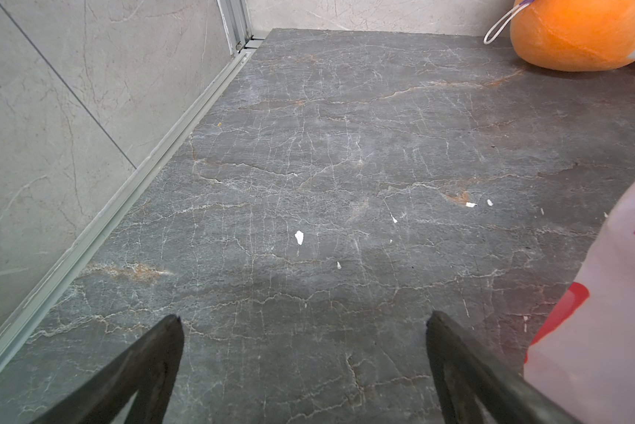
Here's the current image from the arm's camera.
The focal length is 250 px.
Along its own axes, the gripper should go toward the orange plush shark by 247 mm right and 113 mm up.
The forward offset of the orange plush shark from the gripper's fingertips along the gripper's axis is 194 mm.
